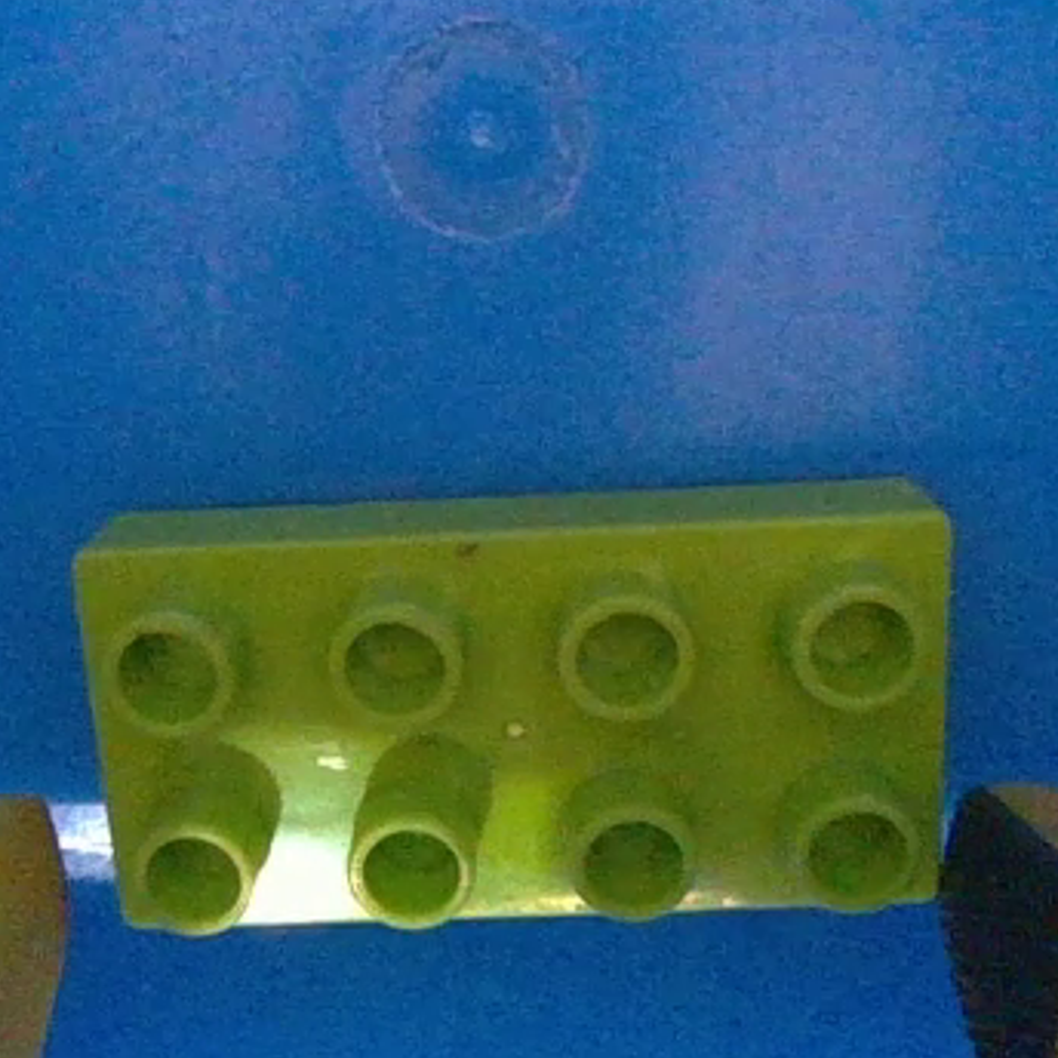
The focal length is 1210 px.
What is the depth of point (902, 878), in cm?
8.9
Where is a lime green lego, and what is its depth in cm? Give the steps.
Position in the image: (619, 705)
Edge pixels: (95, 727), (943, 693)
Size in the image = √((943 - 95)² + (727 - 693)²) = 849 px
True size ≈ 6.3 cm
Distance from the camera = focal length · true size / size in the image = 1210 · 6.3 / 849 = 9.0 cm
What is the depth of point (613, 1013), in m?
0.10
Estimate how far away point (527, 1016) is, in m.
0.11
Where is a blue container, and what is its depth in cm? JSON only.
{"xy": [954, 90], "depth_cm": 8.9}
